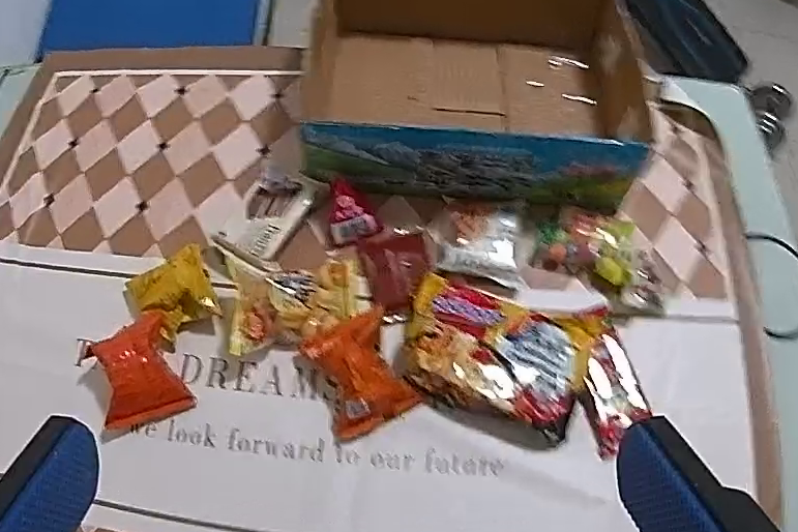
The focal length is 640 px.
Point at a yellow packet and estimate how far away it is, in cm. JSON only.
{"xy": [172, 291], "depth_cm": 56.4}
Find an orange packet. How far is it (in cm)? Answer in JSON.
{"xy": [141, 371], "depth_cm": 52.3}
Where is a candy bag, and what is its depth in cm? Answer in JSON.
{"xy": [585, 246], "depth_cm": 60.3}
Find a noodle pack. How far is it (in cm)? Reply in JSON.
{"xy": [501, 355], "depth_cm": 52.6}
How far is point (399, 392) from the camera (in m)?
0.533
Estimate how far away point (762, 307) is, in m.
0.577
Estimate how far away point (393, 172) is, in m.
0.615
